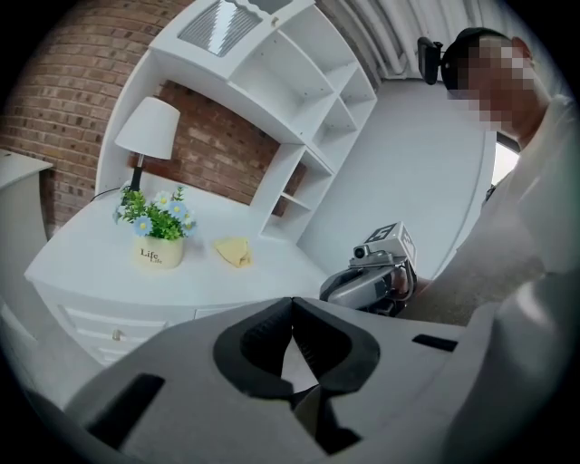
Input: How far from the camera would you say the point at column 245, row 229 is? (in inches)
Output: ~27.5 inches
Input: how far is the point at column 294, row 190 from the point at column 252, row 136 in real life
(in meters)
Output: ~0.460 meters
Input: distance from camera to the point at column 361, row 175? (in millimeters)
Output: ~963 millimeters
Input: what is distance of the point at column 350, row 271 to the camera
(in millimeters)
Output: ~205 millimeters
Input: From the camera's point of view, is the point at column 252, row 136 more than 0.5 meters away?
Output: Yes
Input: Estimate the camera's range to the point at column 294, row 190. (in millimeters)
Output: ~980 millimeters
